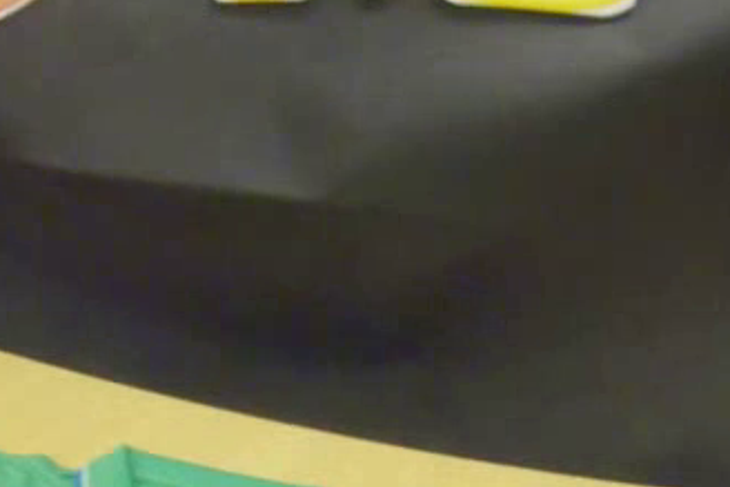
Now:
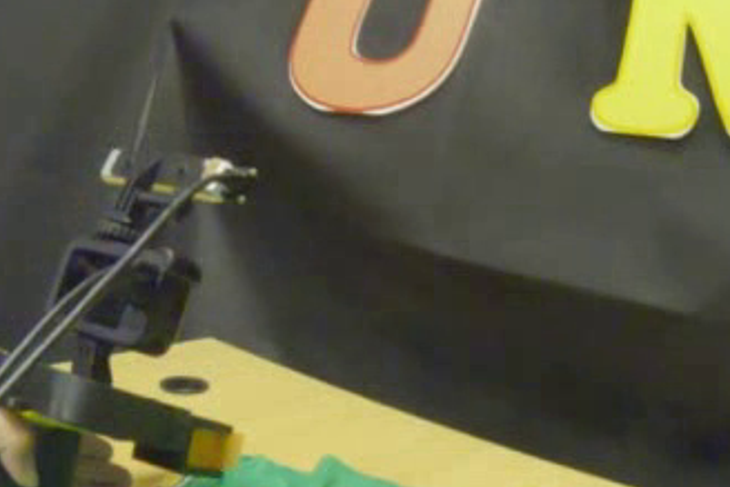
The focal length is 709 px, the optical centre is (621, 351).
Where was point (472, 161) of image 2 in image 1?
[83, 57]
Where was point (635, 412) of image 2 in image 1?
[264, 332]
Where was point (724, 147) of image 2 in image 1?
[357, 5]
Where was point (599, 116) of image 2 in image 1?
out of view
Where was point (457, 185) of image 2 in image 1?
[66, 87]
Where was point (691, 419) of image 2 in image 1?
[326, 334]
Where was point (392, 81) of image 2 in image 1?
out of view
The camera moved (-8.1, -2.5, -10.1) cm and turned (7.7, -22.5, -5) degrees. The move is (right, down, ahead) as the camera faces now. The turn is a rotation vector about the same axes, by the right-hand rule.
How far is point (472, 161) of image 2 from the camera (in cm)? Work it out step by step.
Same point in image 1: (83, 57)
Lens distortion: too large to triangulate
Depth by eye ≈ 71.2 cm
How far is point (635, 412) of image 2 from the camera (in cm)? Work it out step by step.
Same point in image 1: (264, 332)
Lens distortion: too large to triangulate
Depth by eye ≈ 69.9 cm
